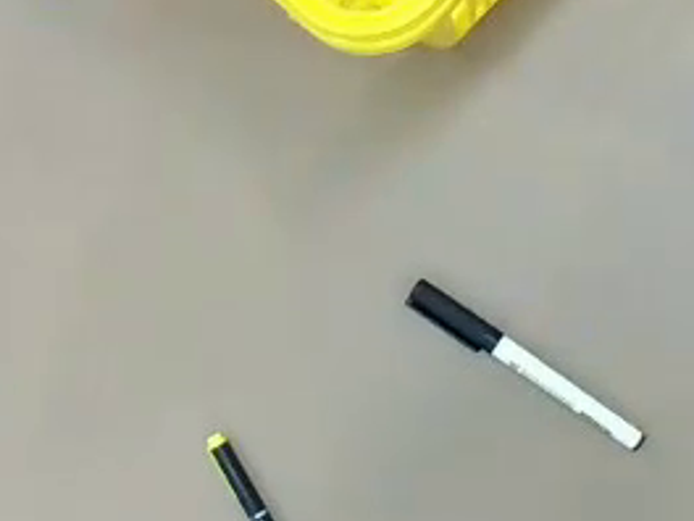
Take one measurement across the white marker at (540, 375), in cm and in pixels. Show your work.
Physical size: about 13.5 cm
Endpoints: (411, 290), (639, 441)
Apparent size = sqrt((639 - 411)^2 + (441 - 290)^2) = 273 px
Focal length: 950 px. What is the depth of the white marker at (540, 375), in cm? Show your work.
Distance = focal length * physical size / apparent size = 950 * 13.5 / 273 = 47.0 cm
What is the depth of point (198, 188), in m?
0.490
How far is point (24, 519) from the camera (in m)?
0.515
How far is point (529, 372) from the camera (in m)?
0.466
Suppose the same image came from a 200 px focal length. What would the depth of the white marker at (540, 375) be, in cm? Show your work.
Distance = focal length * physical size / apparent size = 200 * 13.5 / 273 = 9.9 cm
